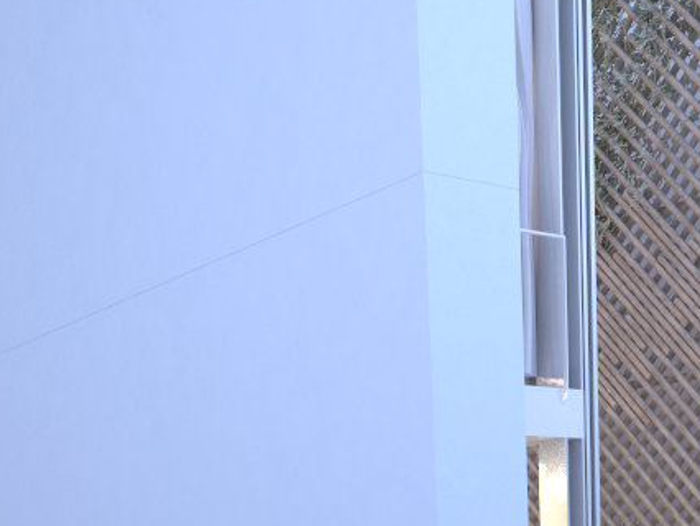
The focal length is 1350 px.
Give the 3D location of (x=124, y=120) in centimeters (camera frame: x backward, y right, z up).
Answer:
(-328, -47, 26)

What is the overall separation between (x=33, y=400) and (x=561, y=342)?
196 cm

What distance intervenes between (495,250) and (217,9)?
2.71 ft

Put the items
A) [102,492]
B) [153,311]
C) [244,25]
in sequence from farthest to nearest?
[102,492], [153,311], [244,25]

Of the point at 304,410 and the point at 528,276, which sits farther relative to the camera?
the point at 528,276

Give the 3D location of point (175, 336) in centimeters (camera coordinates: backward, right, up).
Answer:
(-305, -36, -15)

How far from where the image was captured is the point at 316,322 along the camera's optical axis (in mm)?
2575

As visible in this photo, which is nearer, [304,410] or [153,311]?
[304,410]

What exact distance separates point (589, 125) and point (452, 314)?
9.74 feet

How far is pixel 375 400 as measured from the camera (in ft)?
7.87

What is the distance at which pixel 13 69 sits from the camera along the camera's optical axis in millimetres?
3828

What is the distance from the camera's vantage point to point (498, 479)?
2.30 metres

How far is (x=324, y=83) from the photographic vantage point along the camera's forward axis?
2.60 metres

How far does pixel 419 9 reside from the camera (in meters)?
2.38

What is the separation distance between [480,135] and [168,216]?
901 mm

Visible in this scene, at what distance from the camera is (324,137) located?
2.59 meters

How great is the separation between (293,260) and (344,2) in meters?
0.41

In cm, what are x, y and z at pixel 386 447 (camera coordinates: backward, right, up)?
(-236, 6, -29)

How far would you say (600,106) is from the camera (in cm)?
737

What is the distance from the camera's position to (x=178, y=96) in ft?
10.1

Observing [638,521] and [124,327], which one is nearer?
[124,327]

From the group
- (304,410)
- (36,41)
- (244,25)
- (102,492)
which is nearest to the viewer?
(304,410)

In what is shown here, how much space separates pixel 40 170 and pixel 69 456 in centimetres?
66
